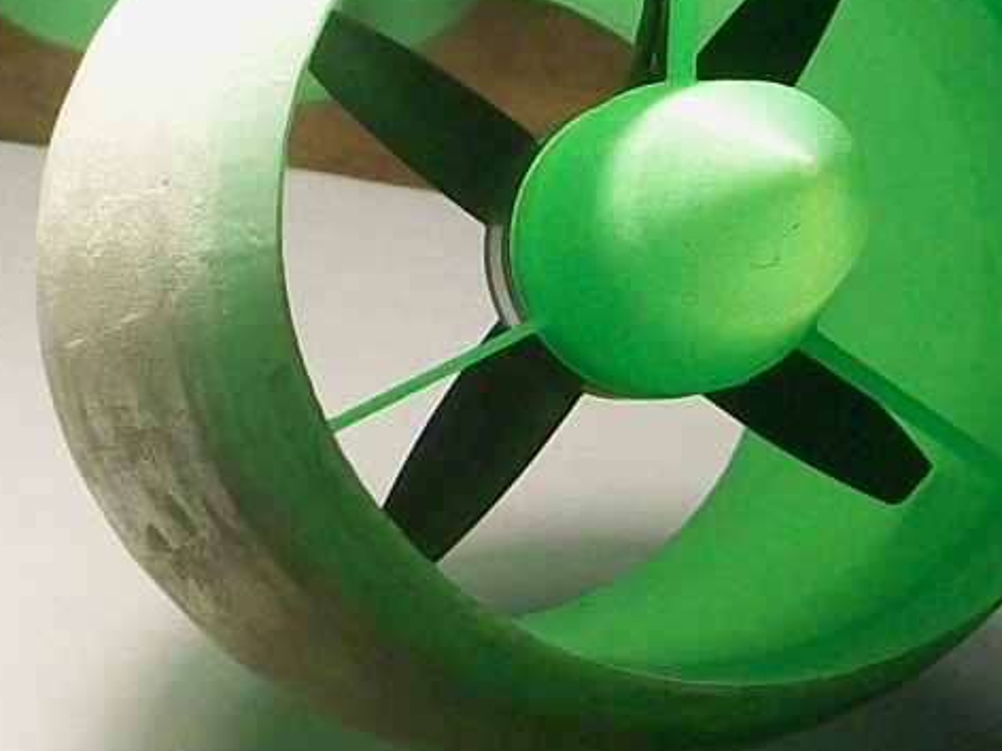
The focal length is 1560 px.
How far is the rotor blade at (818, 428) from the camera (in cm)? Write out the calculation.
Endpoints: (751, 378), (916, 490)
Actual span ≈ 2.3 cm
Span in the image = sqrt((916 - 751)^2 + (490 - 378)^2) = 199 px
Depth = focal length * actual span / span in the image = 1560 * 2.3 / 199 = 18.0 cm
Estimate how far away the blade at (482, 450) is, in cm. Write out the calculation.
Endpoints: (548, 351), (402, 533)
Actual span ≈ 2.4 cm
Span in the image = sqrt((548 - 402)^2 + (533 - 351)^2) = 233 px
Depth = focal length * actual span / span in the image = 1560 * 2.4 / 233 = 16.1 cm
